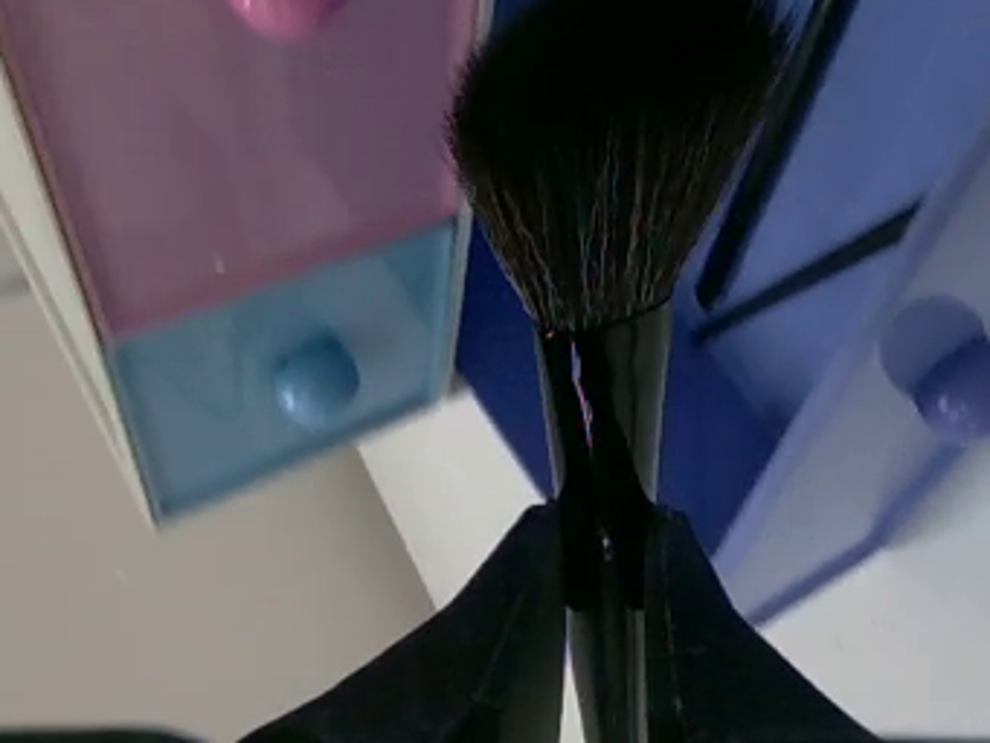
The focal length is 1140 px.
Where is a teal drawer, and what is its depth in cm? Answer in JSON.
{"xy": [242, 387], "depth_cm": 24.9}
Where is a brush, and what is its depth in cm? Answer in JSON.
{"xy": [611, 108], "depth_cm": 10.5}
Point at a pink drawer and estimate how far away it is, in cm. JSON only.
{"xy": [225, 155], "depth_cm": 19.5}
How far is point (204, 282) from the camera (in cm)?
21.7
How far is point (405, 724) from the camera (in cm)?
7.9
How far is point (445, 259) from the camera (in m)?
0.255
